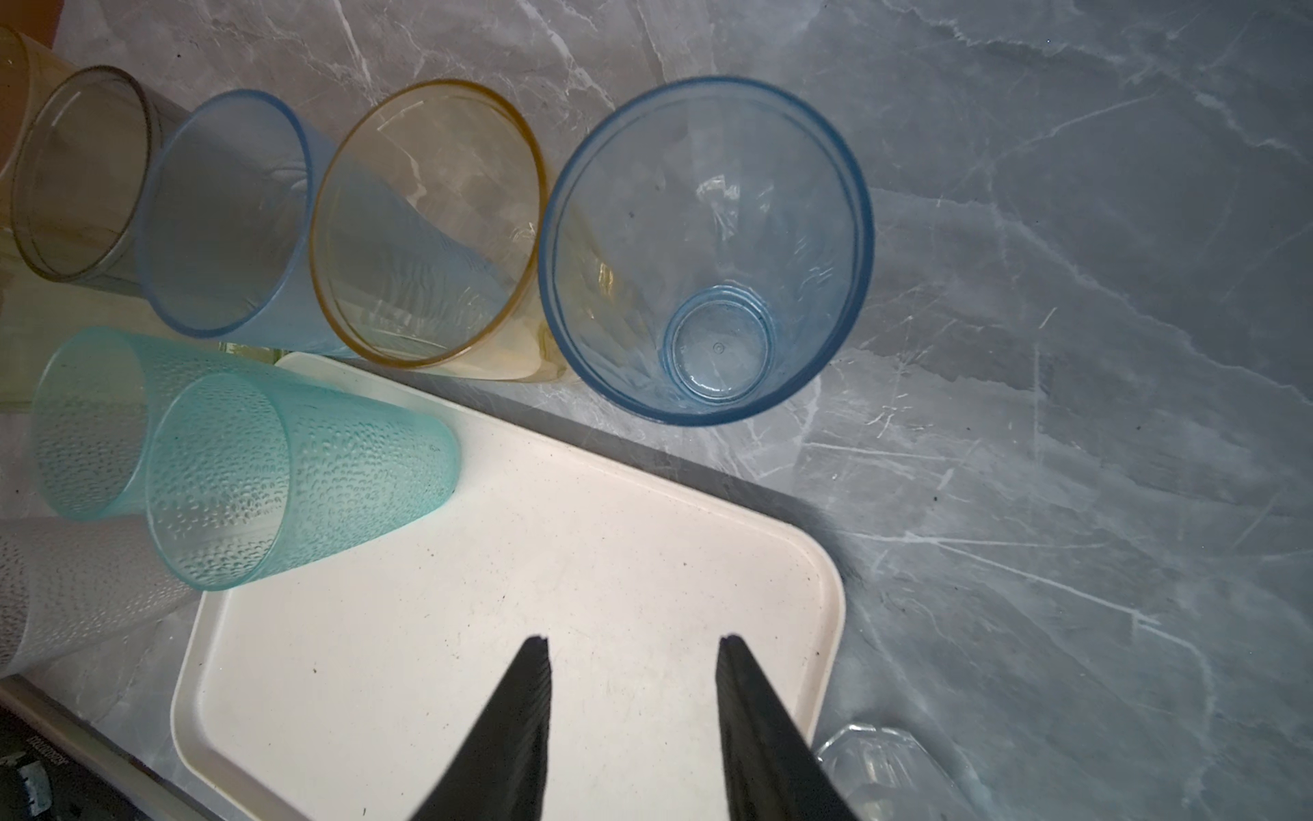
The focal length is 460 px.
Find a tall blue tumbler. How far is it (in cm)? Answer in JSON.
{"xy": [234, 178], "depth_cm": 18.3}
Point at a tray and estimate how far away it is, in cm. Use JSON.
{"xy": [344, 665], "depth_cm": 29.2}
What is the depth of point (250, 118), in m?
0.165
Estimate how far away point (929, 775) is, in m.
0.210
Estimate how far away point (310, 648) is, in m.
0.300
